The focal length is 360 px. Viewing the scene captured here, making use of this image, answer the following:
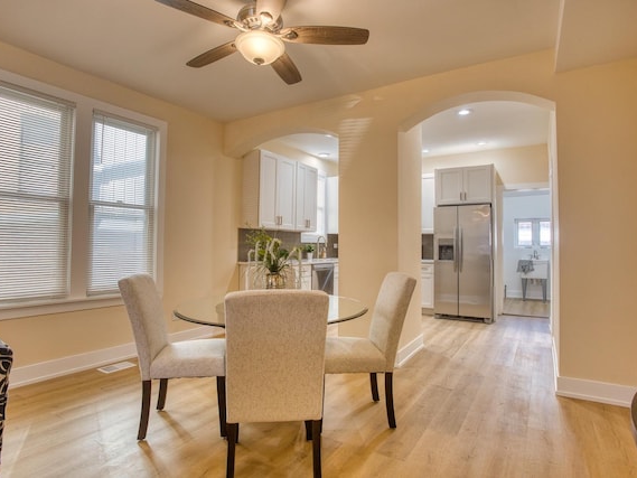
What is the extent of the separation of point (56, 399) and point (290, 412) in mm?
2028

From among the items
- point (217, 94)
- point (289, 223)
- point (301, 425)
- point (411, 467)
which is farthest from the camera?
point (289, 223)

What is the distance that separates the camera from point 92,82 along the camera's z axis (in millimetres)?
3300

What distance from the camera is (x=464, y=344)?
425 cm

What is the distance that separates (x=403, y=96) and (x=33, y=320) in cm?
374

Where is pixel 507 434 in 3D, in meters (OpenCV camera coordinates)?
(1.13, 1.17, 2.21)

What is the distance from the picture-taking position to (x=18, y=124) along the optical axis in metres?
2.83

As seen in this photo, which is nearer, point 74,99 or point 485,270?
point 74,99

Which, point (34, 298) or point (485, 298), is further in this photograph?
point (485, 298)

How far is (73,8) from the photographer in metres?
2.34

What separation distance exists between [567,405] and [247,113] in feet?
13.3

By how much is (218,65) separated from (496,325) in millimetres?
4955

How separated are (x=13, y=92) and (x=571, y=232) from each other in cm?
446

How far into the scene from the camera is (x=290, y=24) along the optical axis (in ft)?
8.31

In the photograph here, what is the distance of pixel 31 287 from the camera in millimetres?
2917

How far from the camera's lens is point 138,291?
2052 millimetres

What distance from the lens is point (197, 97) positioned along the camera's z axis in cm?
381

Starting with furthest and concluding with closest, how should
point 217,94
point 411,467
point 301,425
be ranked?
point 217,94, point 301,425, point 411,467

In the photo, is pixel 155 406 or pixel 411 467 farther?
pixel 155 406

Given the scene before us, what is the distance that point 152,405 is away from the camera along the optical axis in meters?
2.50

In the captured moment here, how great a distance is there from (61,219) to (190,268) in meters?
1.43

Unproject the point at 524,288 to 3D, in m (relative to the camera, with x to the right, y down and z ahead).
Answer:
(4.58, 1.10, 8.28)

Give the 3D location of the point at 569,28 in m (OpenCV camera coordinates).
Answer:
(1.55, -1.30, 2.31)
